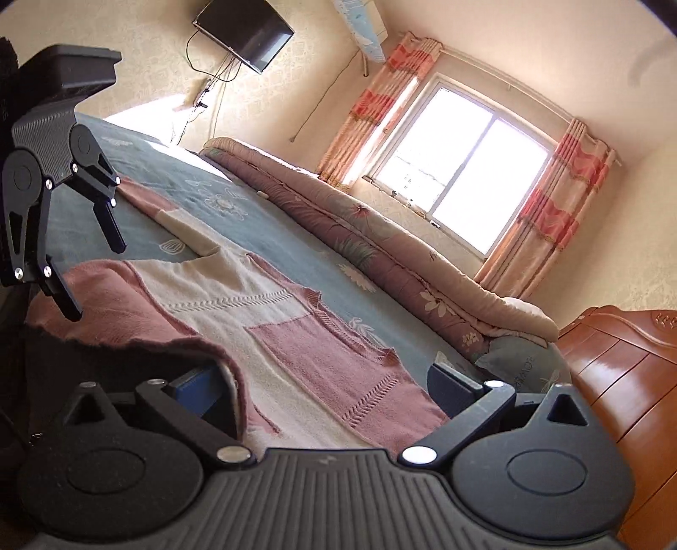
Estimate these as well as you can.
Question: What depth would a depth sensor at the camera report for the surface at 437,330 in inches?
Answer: 41.5

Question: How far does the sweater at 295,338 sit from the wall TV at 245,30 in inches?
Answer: 80.9

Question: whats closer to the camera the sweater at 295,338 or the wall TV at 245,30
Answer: sweater

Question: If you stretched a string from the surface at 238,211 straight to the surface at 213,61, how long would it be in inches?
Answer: 61.3

